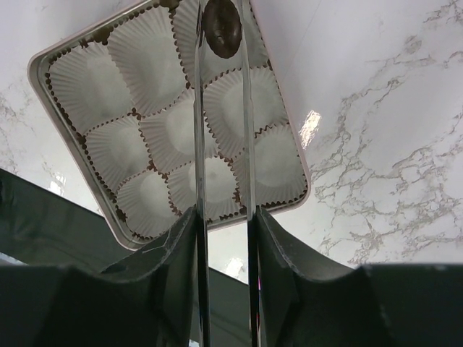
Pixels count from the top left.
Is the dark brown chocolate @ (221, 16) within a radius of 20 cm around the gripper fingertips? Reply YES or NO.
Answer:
YES
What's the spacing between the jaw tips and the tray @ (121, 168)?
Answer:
Looks like 0.172 m.
